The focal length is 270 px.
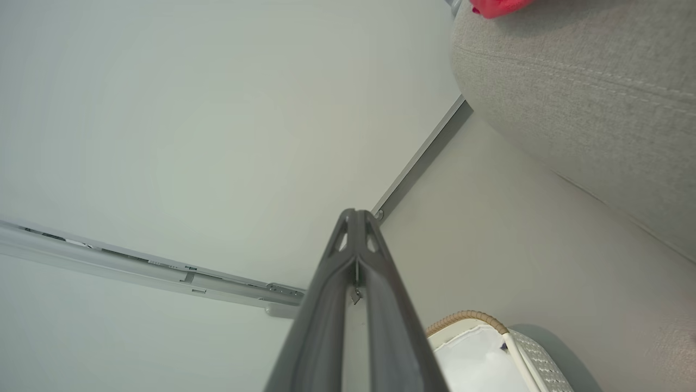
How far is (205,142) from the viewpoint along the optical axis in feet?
2.041

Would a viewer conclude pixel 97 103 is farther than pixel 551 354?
Yes

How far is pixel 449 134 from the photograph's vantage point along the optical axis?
769 millimetres

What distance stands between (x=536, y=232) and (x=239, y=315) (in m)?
0.752

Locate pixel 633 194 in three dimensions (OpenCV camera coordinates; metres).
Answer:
(0.228, 0.000, 0.201)

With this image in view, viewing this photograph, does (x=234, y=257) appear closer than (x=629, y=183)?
No

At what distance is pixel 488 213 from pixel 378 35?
44.7 cm

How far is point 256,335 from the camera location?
28.78 inches

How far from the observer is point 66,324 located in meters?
0.524

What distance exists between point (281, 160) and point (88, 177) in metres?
0.452

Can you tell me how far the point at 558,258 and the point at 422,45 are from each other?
49.7cm

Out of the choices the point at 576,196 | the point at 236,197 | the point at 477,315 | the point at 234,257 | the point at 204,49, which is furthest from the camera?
the point at 234,257

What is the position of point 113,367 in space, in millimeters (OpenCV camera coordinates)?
(-476, 354, 517)

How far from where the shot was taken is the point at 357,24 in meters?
0.545

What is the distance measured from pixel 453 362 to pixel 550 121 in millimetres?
390

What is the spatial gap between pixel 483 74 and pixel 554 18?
0.096 meters

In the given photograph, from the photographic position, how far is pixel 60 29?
44.4 cm

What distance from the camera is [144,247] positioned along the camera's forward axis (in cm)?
75.7

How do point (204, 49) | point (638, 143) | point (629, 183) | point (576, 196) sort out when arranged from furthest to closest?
point (204, 49) → point (576, 196) → point (629, 183) → point (638, 143)

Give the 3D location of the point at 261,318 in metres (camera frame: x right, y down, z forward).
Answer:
(-0.251, 0.363, 0.778)

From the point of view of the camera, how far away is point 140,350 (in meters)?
0.564

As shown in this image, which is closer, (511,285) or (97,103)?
(511,285)

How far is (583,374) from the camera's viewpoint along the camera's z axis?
348 millimetres
